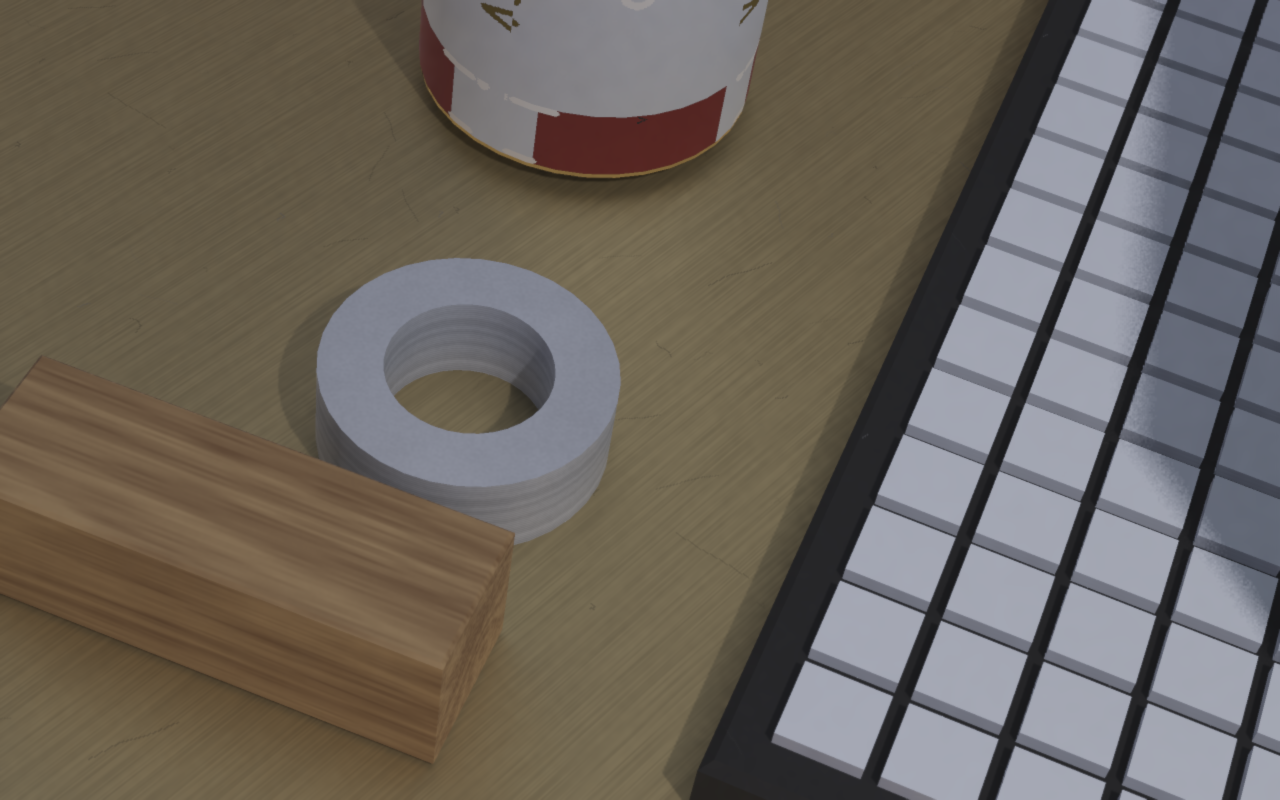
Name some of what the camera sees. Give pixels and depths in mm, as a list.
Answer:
- block (246, 558): 359 mm

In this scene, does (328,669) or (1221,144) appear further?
(1221,144)

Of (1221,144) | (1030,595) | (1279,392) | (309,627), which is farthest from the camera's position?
(1221,144)

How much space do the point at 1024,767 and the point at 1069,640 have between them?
29 mm

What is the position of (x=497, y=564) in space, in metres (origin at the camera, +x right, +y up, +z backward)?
(-0.024, -0.027, -0.366)

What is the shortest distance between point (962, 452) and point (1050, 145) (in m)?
0.091

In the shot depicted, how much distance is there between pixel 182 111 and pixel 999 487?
193 mm

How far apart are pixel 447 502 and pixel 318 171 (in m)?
0.103

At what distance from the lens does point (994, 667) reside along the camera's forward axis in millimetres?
380

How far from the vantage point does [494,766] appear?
37.4cm

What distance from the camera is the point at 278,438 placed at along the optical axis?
1.362ft

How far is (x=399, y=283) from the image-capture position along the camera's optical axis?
419mm

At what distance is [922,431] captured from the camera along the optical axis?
414 mm

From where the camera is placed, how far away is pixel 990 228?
17.98 inches

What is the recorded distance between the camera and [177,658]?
378mm

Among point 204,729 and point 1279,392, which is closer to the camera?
point 204,729

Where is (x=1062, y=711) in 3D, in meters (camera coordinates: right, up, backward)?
(0.072, -0.053, -0.376)

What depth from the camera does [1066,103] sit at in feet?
1.580
